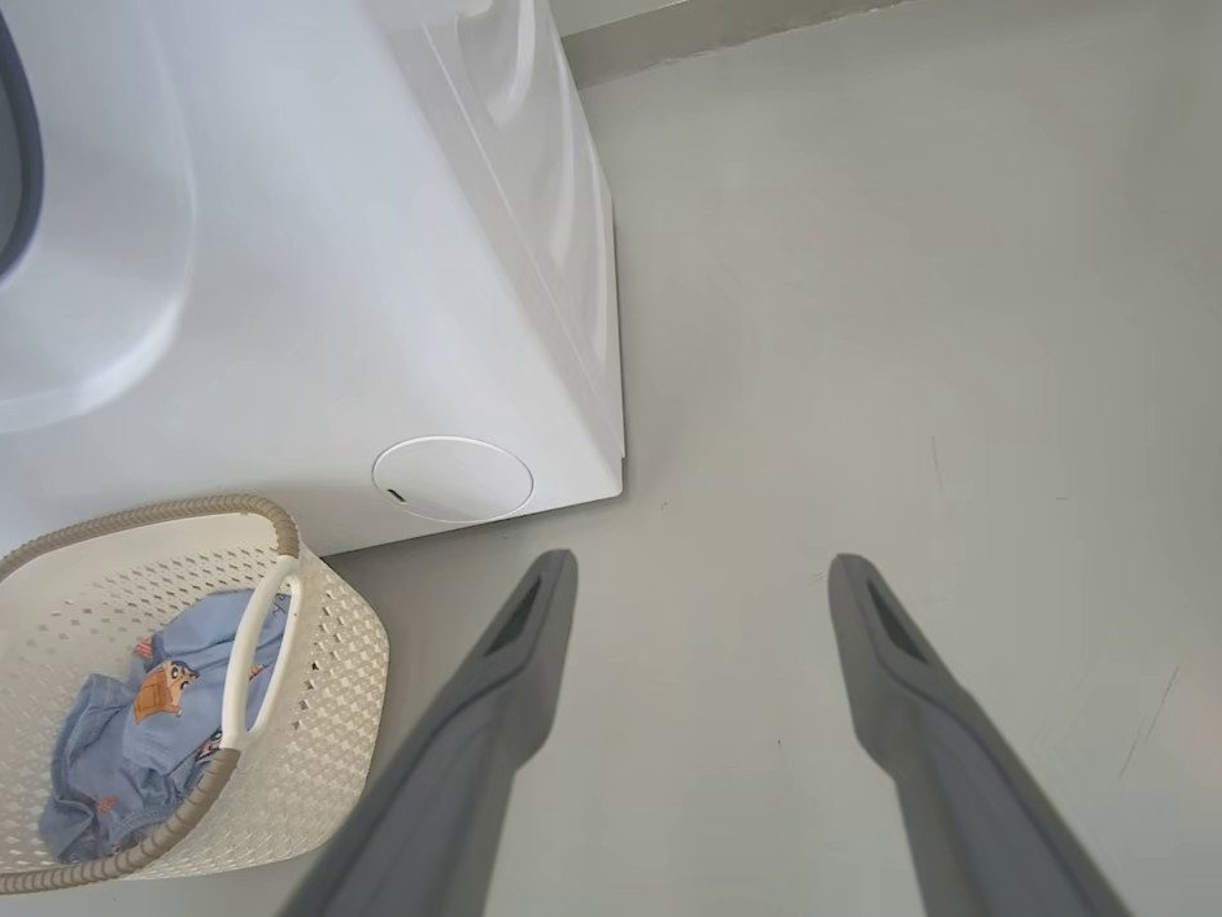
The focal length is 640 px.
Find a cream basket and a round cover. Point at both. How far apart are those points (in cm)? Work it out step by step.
Cream basket: at (347, 637), depth ≈ 39.0 cm
Round cover: at (450, 480), depth ≈ 41.9 cm
Difference across the image ≈ 11.0 cm
Depth difference = 41.9 - 39.0 = 2.9 cm
Distance = √(difference across the image² + depth difference²) = √(11.0² + 2.9²) = 11.4 cm
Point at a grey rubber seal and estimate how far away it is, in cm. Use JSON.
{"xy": [9, 167], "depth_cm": 24.3}
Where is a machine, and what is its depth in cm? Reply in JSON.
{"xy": [305, 258], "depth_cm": 27.2}
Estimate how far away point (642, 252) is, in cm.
61.9
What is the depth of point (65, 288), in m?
0.290
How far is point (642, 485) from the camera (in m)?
0.471
